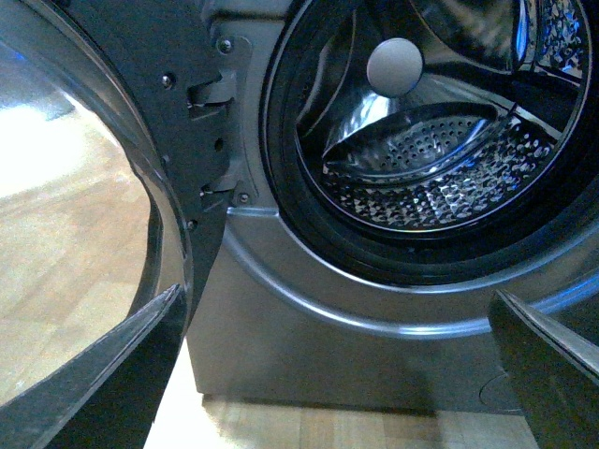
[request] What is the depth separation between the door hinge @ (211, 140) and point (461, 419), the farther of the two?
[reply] Around 28.8 centimetres.
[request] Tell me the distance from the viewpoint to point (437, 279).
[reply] Around 46.8 centimetres.
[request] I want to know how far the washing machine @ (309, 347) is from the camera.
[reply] Around 53.0 centimetres.
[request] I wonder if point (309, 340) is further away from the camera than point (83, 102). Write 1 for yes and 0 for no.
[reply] 1
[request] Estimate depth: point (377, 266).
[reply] Around 47.0 centimetres.
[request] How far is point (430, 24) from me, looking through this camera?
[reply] Around 68.2 centimetres.
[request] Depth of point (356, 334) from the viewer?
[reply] Around 51.1 centimetres.
